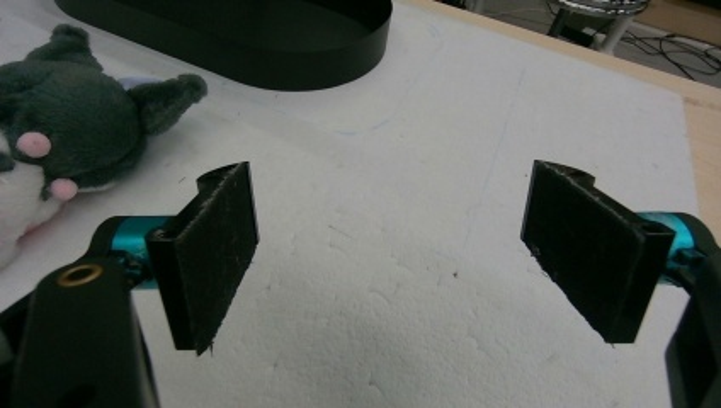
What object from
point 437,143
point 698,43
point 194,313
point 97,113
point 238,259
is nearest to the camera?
point 194,313

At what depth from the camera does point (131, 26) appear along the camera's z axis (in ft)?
0.849

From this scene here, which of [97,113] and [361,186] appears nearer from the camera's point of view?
[97,113]

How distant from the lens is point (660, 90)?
0.972ft

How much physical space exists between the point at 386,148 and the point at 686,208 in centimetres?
18.0

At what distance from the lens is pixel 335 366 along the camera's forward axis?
14.3 centimetres

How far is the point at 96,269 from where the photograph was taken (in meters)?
0.064

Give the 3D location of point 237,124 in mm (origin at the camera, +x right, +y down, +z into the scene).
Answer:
(-75, -48, 225)

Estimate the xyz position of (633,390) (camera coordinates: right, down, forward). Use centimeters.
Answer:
(11.0, 7.5, 14.8)

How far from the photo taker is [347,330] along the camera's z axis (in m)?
0.152

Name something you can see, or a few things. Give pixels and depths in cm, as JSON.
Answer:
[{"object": "plush toy", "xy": [58, 160], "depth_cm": 15.2}]

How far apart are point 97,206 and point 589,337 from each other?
235 mm

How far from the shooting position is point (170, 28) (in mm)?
244

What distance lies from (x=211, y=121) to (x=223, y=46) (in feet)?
0.170

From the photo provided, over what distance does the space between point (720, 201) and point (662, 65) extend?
191.8cm

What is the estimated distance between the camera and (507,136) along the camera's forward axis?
24.2 centimetres

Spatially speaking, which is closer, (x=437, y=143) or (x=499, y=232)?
(x=499, y=232)

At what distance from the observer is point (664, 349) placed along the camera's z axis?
160 millimetres
